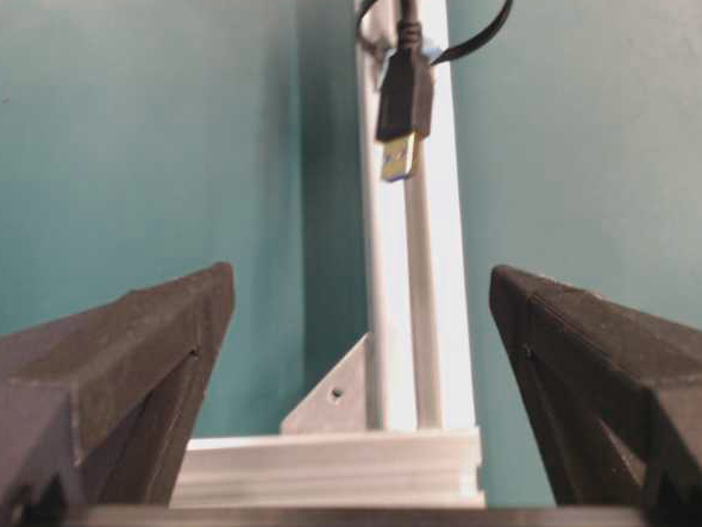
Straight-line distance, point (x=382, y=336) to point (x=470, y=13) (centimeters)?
~13.9 centimeters
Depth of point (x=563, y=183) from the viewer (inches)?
~11.2 inches
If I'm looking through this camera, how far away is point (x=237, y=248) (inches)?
~10.6 inches
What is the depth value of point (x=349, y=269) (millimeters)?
~271 millimeters
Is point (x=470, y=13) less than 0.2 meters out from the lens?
no
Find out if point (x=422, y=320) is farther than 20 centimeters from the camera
yes
